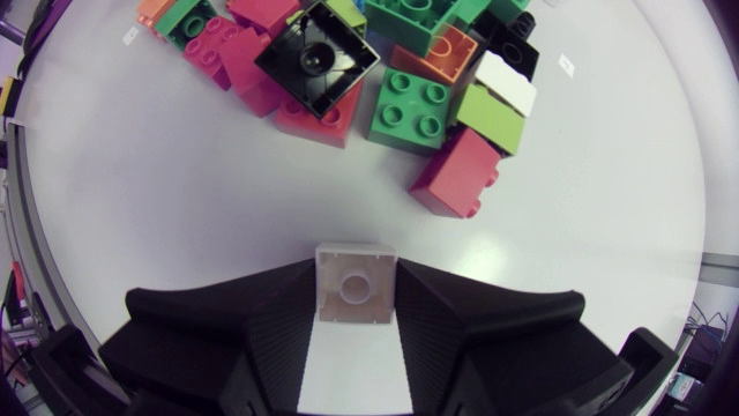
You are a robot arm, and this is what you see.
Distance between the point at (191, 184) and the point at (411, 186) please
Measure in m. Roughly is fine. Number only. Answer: 0.11
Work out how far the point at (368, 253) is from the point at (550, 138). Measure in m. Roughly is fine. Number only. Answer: 0.14
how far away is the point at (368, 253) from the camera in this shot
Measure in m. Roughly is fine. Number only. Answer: 0.09
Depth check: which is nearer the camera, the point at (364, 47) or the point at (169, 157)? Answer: point at (364, 47)
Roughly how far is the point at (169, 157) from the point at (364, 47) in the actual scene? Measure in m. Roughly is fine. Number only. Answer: 0.12
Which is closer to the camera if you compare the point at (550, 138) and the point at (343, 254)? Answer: point at (343, 254)
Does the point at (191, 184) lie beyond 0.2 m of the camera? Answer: no
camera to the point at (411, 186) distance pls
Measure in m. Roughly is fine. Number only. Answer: 0.12
